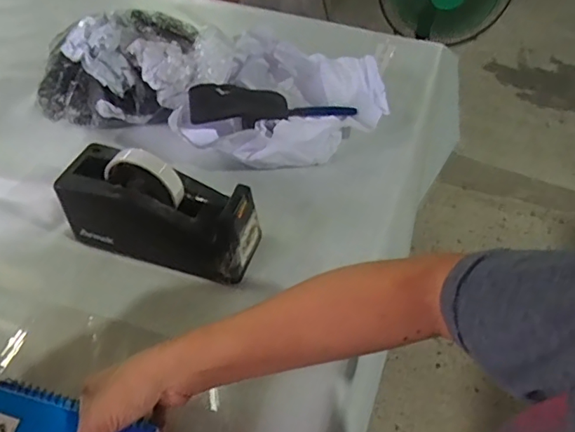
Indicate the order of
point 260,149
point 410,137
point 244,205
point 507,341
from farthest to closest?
point 410,137 > point 260,149 > point 244,205 > point 507,341

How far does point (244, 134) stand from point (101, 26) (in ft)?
0.735

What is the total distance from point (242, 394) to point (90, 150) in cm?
30.5

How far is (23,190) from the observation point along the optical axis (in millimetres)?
618

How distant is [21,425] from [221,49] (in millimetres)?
469

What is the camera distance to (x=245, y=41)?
699 millimetres

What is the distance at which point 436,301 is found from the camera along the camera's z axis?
0.345m

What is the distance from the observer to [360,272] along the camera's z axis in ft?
1.219

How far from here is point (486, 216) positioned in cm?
164.8

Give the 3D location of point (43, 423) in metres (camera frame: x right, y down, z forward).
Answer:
(-0.180, 0.153, 0.371)

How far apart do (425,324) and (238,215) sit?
221 millimetres

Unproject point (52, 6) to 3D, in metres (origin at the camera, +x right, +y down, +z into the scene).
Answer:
(-0.438, -0.391, 0.943)

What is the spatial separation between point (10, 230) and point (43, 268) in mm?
80

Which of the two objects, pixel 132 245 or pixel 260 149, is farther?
pixel 260 149

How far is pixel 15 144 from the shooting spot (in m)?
0.660

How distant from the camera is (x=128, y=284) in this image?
53.8cm

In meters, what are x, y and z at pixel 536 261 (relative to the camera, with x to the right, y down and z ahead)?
(0.150, 0.028, 0.304)

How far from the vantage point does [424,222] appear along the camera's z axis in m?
1.597

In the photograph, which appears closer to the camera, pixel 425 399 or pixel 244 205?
pixel 244 205

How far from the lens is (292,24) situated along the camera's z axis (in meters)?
0.949

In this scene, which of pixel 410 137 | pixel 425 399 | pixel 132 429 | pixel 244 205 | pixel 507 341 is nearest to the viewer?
pixel 507 341

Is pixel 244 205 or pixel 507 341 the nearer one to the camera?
pixel 507 341

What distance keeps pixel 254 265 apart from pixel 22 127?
0.380 m
